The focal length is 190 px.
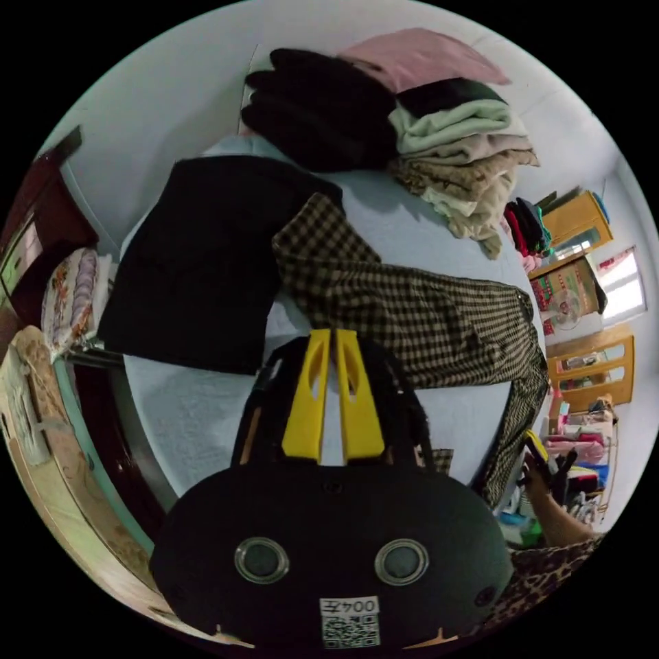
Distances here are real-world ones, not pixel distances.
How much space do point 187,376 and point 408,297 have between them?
0.986 ft

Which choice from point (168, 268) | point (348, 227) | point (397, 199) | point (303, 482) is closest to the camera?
point (303, 482)

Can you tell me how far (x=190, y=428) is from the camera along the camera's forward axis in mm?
151

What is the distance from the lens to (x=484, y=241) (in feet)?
1.461

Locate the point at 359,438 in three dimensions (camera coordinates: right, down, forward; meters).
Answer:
(0.010, 0.038, 0.065)

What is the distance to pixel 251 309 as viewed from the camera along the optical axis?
0.183 meters

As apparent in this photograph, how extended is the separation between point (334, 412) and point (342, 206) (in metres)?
0.288

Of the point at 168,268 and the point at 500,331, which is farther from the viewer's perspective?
the point at 500,331

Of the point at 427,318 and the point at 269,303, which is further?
the point at 427,318

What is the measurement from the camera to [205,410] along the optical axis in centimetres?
16.1

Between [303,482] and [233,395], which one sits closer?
[303,482]

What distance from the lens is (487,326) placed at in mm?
351

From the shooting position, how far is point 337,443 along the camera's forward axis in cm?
19.8

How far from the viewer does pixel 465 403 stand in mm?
283

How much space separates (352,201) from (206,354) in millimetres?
321

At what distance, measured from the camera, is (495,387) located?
33.2 cm

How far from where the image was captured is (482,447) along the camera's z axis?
11.14 inches

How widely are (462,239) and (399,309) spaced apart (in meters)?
0.365

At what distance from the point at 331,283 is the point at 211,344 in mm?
140

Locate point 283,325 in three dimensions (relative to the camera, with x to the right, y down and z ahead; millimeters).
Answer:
(-51, -11, 206)

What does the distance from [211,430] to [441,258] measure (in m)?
0.463

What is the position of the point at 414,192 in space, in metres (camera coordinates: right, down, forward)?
(0.197, -0.337, 0.359)

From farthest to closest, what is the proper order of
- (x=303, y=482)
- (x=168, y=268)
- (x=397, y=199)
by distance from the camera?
1. (x=397, y=199)
2. (x=168, y=268)
3. (x=303, y=482)
